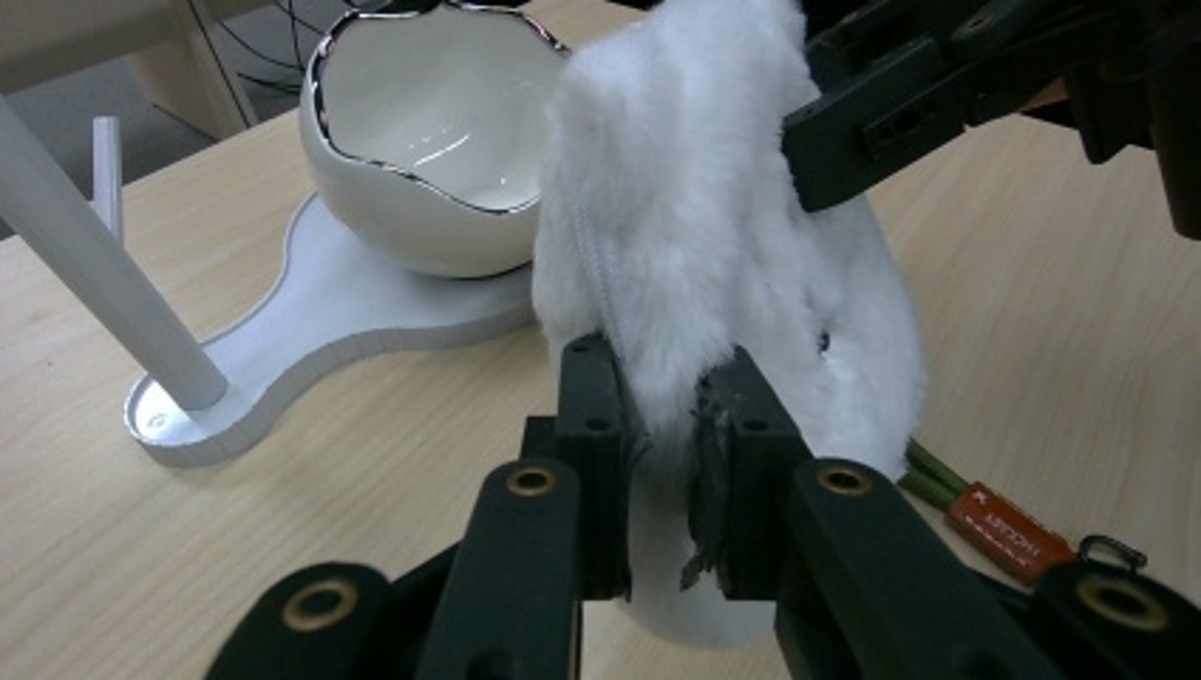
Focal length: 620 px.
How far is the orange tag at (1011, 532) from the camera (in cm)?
23.0
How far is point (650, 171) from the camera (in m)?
0.095
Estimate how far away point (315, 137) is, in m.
0.234
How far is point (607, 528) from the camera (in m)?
0.077
